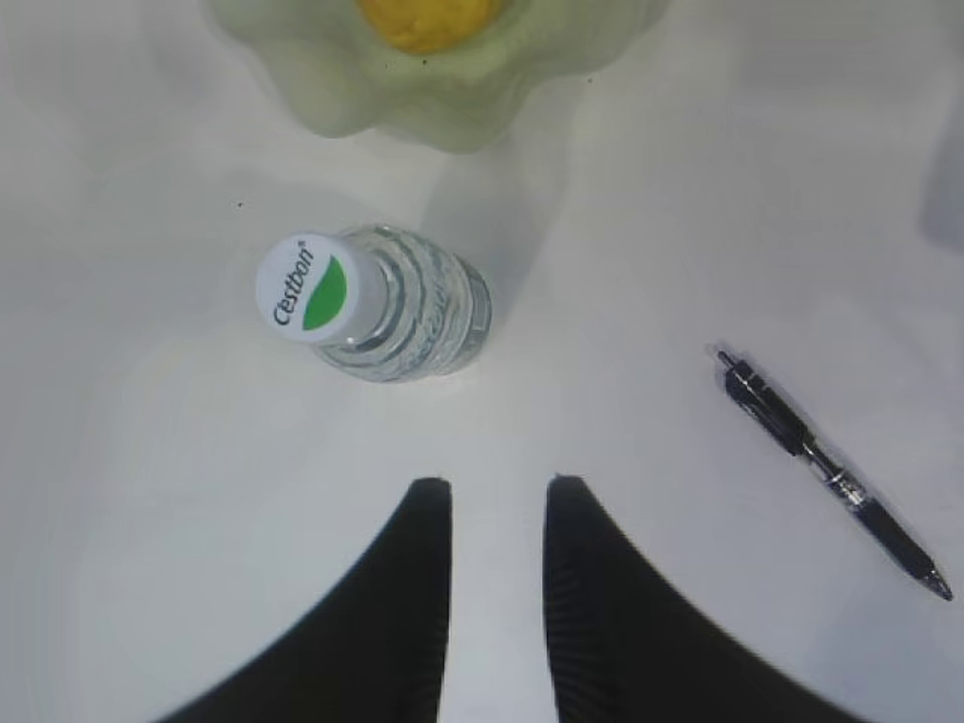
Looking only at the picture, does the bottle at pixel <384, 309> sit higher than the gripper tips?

Yes.

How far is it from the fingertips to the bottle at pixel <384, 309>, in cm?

11.3 centimetres away.

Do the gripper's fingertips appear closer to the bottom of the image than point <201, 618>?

No.

